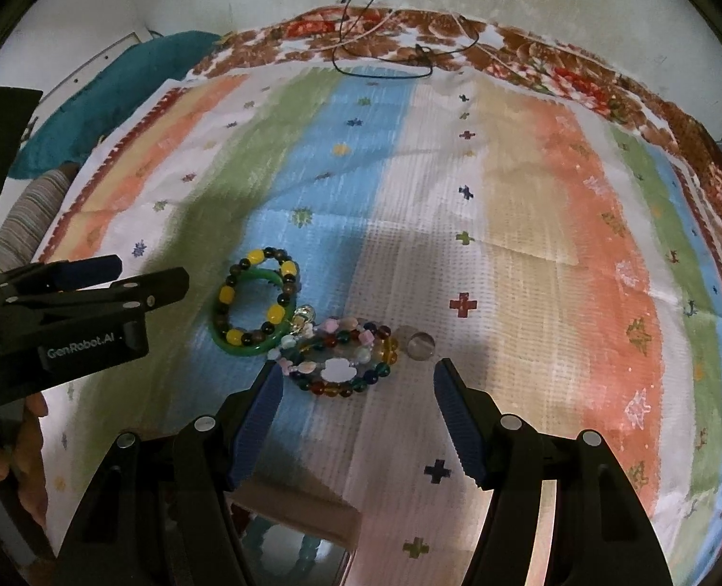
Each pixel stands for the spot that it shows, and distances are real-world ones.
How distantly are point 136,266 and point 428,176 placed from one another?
0.319 metres

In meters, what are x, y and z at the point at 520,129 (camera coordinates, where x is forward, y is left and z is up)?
(0.318, -0.221, 0.228)

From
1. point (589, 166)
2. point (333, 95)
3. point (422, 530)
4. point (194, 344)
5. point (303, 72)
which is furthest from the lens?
point (303, 72)

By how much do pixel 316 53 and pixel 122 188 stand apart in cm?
48.1

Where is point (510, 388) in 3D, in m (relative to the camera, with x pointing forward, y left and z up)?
(0.175, -0.102, -0.065)

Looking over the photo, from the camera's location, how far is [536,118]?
339 mm

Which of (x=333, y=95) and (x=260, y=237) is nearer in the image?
(x=260, y=237)

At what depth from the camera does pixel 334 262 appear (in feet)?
0.761

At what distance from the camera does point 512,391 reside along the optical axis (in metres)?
0.174

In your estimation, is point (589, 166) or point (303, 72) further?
point (303, 72)

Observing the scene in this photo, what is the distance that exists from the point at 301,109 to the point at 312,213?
0.720 ft

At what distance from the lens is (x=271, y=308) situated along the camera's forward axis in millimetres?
205

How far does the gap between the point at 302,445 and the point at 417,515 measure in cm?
8.8

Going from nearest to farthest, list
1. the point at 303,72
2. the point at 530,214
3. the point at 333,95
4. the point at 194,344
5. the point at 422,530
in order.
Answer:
1. the point at 422,530
2. the point at 194,344
3. the point at 530,214
4. the point at 333,95
5. the point at 303,72

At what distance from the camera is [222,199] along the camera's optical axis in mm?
281

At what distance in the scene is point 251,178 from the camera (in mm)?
292

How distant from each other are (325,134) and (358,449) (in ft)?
1.099

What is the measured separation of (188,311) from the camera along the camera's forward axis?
8.70 inches

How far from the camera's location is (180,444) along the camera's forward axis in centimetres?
6.3

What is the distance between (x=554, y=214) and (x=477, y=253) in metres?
0.113

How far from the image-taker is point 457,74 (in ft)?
1.317

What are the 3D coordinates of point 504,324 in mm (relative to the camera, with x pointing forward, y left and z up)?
(195, -105, -23)

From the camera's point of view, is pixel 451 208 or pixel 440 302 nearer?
pixel 440 302
